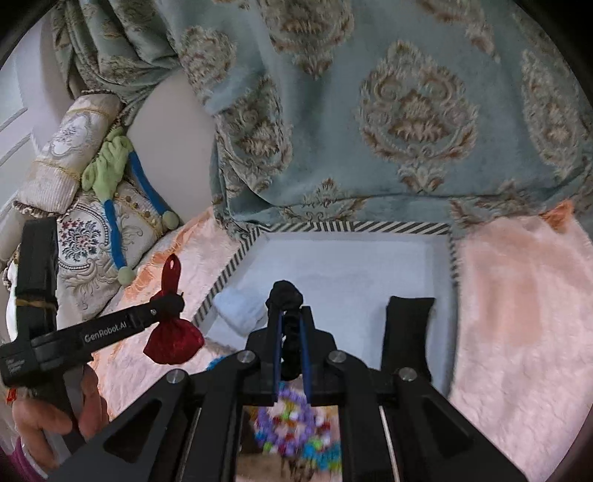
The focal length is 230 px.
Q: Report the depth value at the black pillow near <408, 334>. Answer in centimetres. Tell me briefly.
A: The camera is separated from the black pillow near <408, 334> by 18.3 cm.
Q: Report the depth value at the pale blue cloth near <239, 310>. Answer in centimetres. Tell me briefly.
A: The camera is separated from the pale blue cloth near <239, 310> by 28.8 cm.
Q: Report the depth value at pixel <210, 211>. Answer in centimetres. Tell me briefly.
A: The camera is separated from pixel <210, 211> by 67.1 cm.
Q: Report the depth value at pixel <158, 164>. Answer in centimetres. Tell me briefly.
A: The camera is separated from pixel <158, 164> by 66.4 cm.
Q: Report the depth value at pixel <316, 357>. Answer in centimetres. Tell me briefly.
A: The camera is separated from pixel <316, 357> by 8.0 cm.
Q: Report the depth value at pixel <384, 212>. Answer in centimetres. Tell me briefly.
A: The camera is separated from pixel <384, 212> by 33.7 cm.
